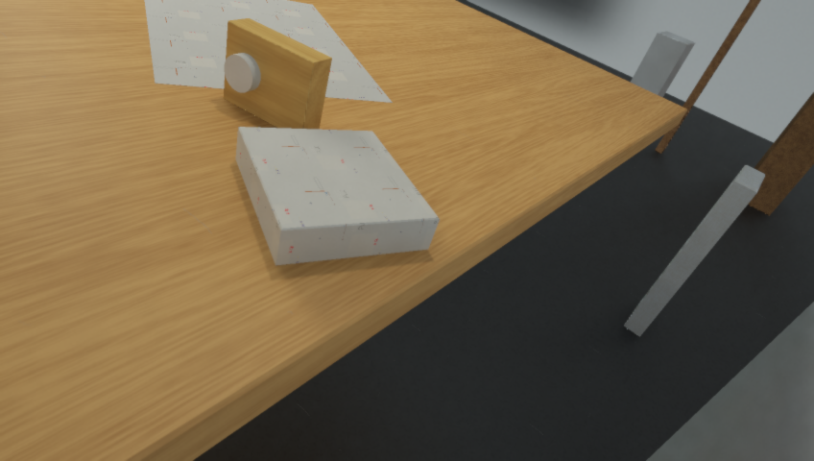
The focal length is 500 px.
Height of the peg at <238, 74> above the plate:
1 cm
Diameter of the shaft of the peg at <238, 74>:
3 cm
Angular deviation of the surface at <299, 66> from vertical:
0°
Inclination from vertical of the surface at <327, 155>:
90°
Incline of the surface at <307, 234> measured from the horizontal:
90°
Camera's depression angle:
35°
